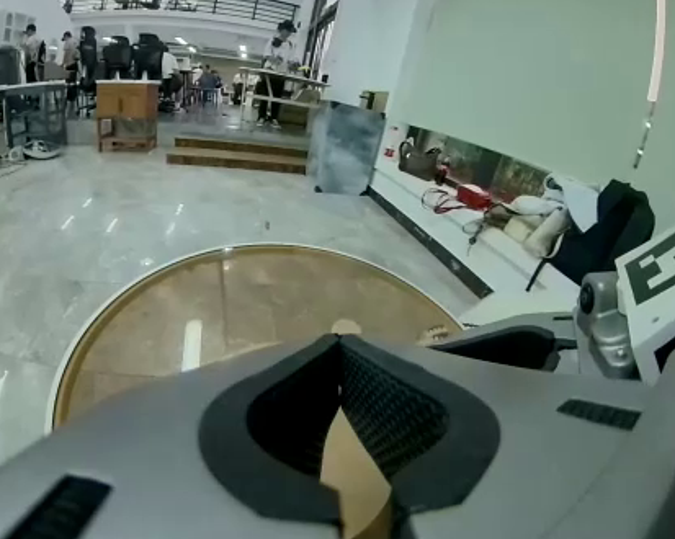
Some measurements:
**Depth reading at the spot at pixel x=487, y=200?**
4.2 feet or so.

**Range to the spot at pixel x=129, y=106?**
Maybe 5.2 feet.

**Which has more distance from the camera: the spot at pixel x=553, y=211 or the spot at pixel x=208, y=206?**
That would be the spot at pixel x=208, y=206.

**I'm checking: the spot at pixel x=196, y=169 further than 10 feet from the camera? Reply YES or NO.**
NO

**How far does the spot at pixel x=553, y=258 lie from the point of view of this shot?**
I'd estimate 2.8 feet.

